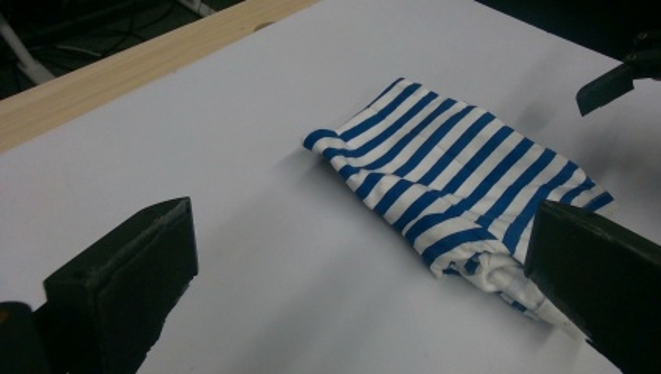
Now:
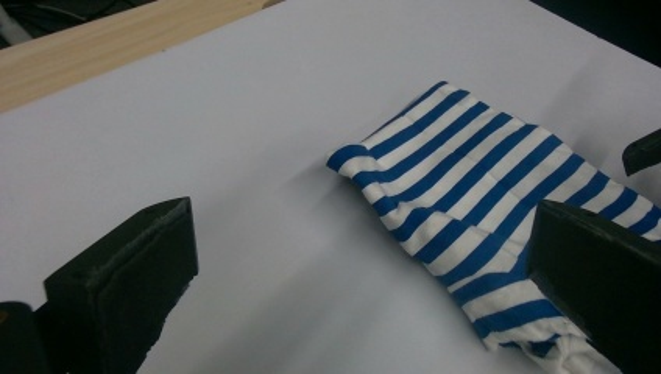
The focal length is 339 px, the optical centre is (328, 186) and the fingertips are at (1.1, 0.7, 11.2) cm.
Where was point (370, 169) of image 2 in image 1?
[338, 147]
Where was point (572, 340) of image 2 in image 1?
[491, 258]
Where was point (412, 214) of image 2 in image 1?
[369, 176]
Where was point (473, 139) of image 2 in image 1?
[424, 121]
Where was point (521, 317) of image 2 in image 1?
[451, 243]
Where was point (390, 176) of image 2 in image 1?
[357, 154]
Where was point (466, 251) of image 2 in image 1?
[411, 200]
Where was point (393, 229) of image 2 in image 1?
[356, 190]
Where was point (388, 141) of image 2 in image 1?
[357, 127]
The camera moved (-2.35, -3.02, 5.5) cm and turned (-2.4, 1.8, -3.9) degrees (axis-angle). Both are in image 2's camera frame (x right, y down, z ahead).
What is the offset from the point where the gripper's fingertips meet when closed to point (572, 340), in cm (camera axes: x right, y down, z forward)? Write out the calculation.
In image 1: (491, 258)
Lens distortion: small
With the camera's turn undone = (491, 258) rotated by (2.4, -1.8, 3.9) degrees = (472, 253)
Parallax in x = 472 - 572 = -100 px
Pixels from centre = 472 - 328 = 144 px
Depth = (focal length · move right - pixels from centre · move ahead) / parallax = (339 · (-2.35) - 144 · 5.5) / (-100) = (-796.65 - 792) / (-100) = -1588.65 / (-100) = 15.9 cm
Right of the camera ≈ 11.6 cm
Down from the camera ≈ 7.3 cm
From the fingertips = (right, down, depth) - fingertips = (11.6, 7.3, 15.9) - (1.1, 0.7, 11.2) = (10.5, 6.6, 4.7) cm
Would the fingertips close on that exact spot? no
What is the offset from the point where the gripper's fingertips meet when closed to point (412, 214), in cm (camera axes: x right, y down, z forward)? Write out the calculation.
In image 1: (369, 176)
Lens distortion: small
With the camera's turn undone = (369, 176) rotated by (2.4, -1.8, 3.9) degrees = (359, 164)
Parallax in x = 359 - 412 = -53 px
Pixels from centre = 359 - 328 = 31 px
Depth = (focal length · move right - pixels from centre · move ahead) / parallax = (339 · (-2.35) - 31 · 5.5) / (-53) = (-796.65 - 170.5) / (-53) = -967.15 / (-53) = 18.2 cm
Right of the camera = (x - centre x) · depth / focal length = (412 - 328) · 18.2 / 339 = 4.5 cm
Down from the camera = (y - centre y) · depth / focal length = (214 - 186) · 18.2 / 339 = 1.5 cm
From the fingertips = (right, down, depth) - fingertips = (4.5, 1.5, 18.2) - (1.1, 0.7, 11.2) = (3.4, 0.8, 7.0) cm
Would the fingertips close on that exact spot? no
